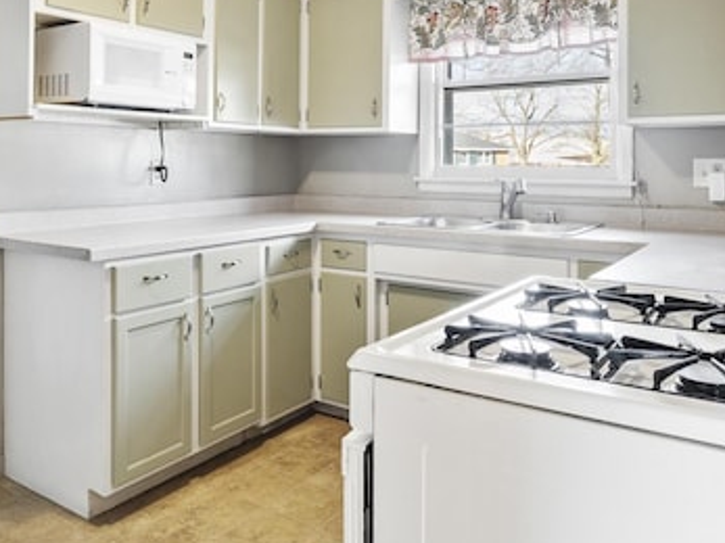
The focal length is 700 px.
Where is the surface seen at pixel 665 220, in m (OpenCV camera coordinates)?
(1.25, -0.22, 3.02)

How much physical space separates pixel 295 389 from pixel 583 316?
1996 millimetres

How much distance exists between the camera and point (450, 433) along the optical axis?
3.51ft

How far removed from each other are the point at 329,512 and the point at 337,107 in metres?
1.94

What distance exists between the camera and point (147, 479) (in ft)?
8.25

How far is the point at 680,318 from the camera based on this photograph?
4.62 ft

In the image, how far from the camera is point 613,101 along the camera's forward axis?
10.5 feet

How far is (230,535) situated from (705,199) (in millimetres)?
2226

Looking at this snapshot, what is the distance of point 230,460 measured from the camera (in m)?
2.86

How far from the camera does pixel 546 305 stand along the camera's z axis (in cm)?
150

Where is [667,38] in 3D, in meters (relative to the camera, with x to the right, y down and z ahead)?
(1.15, -0.89, 2.69)

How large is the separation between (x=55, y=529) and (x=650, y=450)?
2.03 meters

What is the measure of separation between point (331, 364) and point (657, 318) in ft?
6.65

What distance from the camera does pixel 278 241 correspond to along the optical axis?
9.88 feet

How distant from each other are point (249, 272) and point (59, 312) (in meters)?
0.77

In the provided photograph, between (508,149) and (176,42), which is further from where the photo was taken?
(508,149)

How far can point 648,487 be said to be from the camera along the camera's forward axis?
93 centimetres

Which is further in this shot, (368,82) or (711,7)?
(368,82)

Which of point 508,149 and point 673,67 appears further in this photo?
point 508,149

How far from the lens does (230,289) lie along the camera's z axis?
2.78 metres

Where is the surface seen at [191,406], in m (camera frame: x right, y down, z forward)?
(-0.65, 0.50, 2.65)
